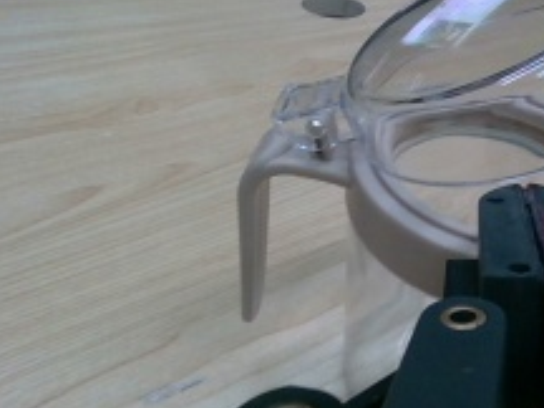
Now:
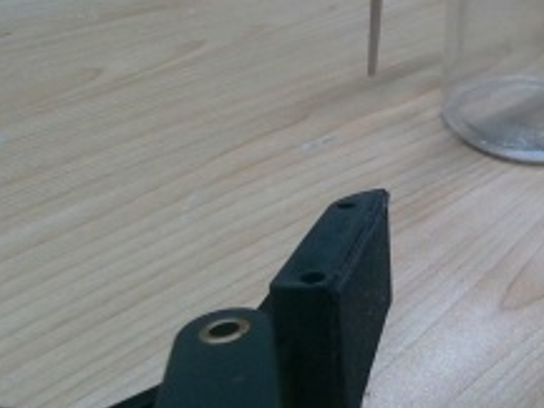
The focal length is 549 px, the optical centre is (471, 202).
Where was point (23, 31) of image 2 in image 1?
out of view
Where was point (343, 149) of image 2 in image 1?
[202, 406]
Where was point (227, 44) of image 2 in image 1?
[128, 195]
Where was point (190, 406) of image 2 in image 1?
on the gripper
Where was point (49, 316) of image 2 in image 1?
out of view
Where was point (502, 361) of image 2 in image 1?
out of view
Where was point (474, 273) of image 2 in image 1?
out of view
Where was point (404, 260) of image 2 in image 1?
out of view
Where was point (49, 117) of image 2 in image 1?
out of view
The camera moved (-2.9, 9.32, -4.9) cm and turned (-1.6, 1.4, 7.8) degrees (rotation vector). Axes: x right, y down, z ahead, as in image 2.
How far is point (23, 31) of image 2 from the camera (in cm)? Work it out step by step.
In image 1: out of view, so can't triangulate
Estimated depth: about 27.3 cm
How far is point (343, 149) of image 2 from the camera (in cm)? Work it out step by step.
In image 1: (202, 406)
Lens distortion: small
Without the rotation = (202, 406) rotated by (1.6, -1.4, -7.8) degrees = (218, 426)
Parallax in y = 426 - 149 = 277 px
Pixels from centre = 426 - 202 = 224 px
Depth = (focal length * move down - pixels from centre * move ahead) / parallax = (549 * 9.32 - 224 * (-4.9)) / 277 = (5116.68 - (-1097.6)) / 277 = 6214.28 / 277 = 22.4 cm
